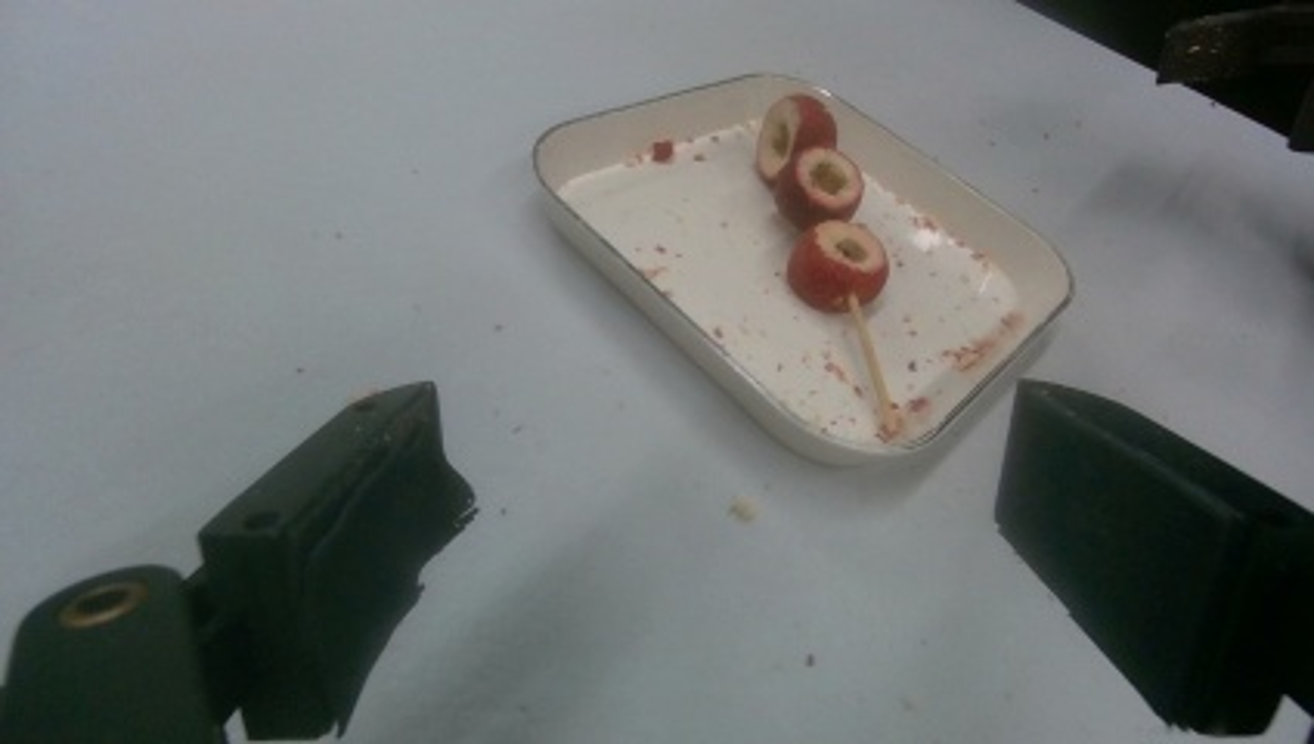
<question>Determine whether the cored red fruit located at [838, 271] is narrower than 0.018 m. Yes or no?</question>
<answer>No</answer>
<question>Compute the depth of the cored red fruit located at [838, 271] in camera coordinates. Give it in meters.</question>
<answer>About 0.204 m</answer>
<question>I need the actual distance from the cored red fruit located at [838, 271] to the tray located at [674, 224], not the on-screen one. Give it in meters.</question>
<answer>About 0.057 m</answer>
